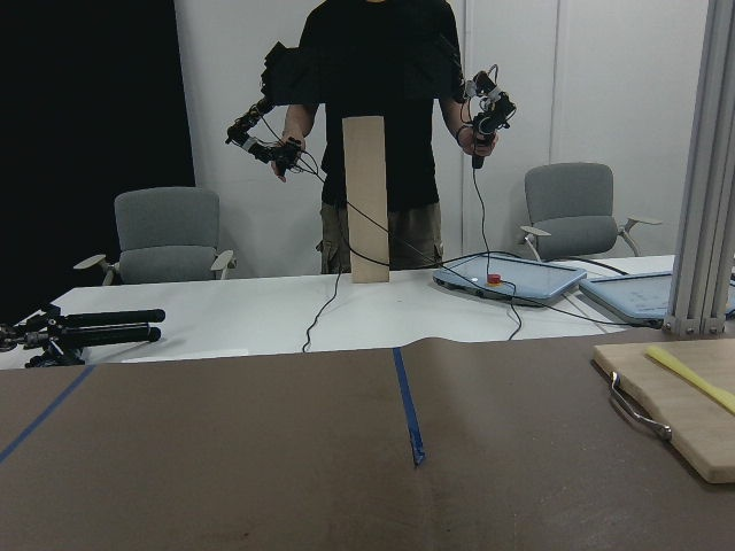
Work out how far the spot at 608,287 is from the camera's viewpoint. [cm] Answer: 111.8
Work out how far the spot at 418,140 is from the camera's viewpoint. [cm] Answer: 157.6
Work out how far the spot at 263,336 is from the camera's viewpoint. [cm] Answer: 102.6
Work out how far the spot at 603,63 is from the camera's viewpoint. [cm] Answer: 244.5
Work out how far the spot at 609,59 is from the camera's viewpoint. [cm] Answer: 244.0
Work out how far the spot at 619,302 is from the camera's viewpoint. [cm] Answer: 103.2
